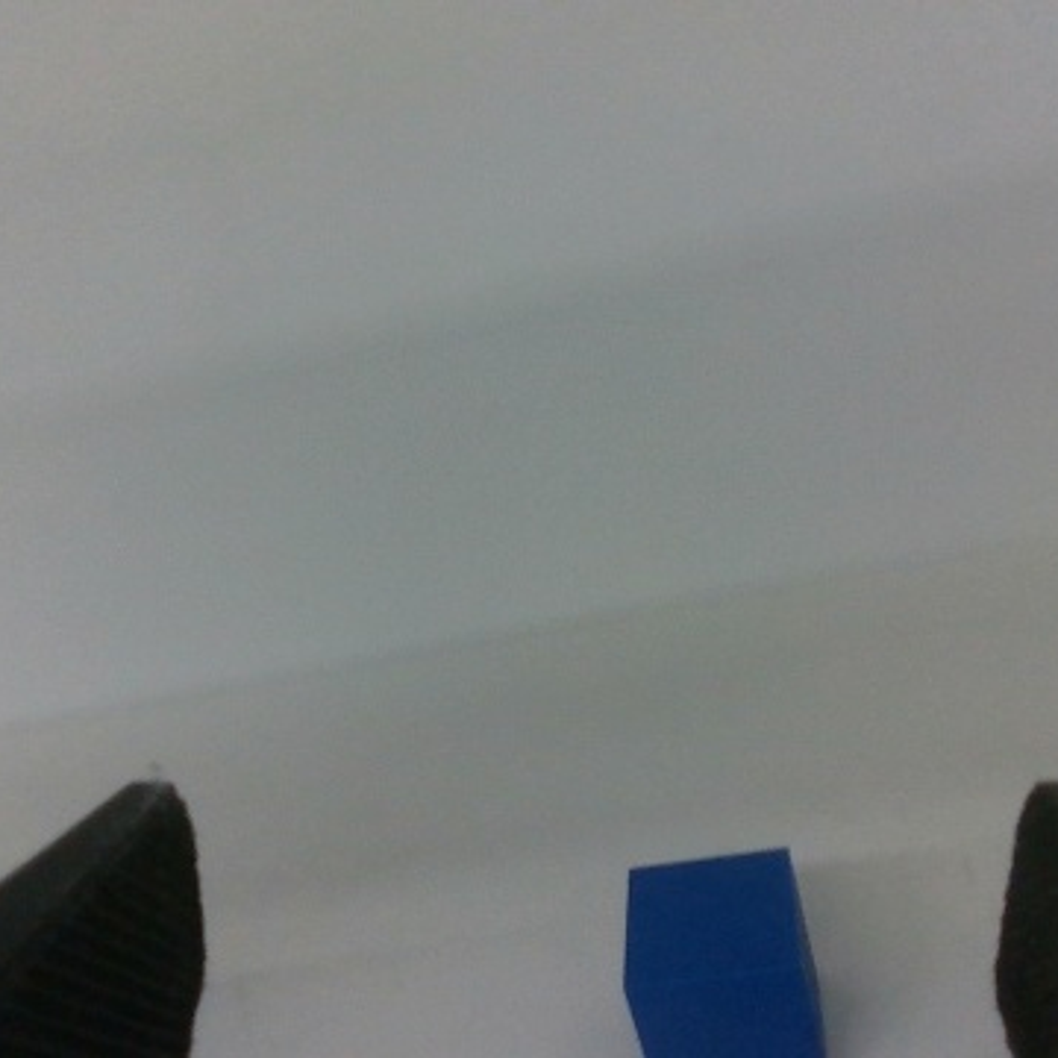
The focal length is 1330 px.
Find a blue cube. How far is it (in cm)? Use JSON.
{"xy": [724, 956], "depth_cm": 35.7}
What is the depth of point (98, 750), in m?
0.64
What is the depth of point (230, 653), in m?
0.70
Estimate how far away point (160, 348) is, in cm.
63.4
